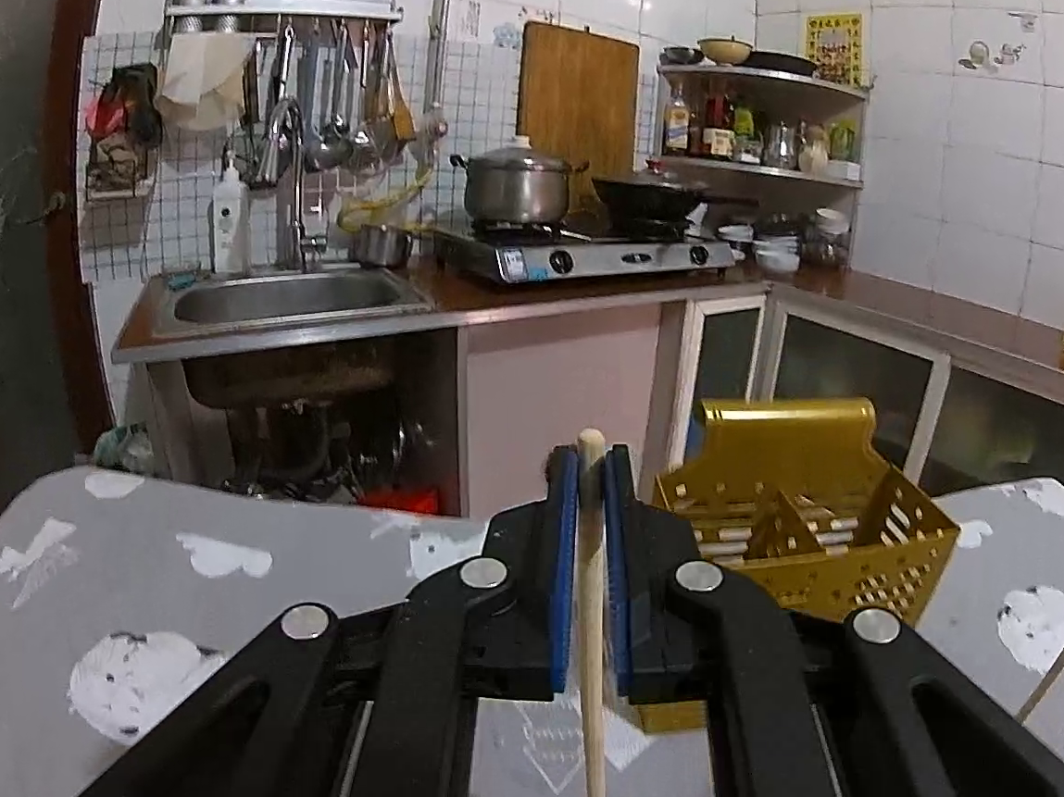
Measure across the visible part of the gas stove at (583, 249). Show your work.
Real size ≈ 77.7 cm
Opposite edges: (434, 247), (731, 251)
Apparent size = √((731 − 434)² + (251 − 247)²) = 297 px
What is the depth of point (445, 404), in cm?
111.1
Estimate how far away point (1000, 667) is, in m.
0.262
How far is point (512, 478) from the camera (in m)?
1.228
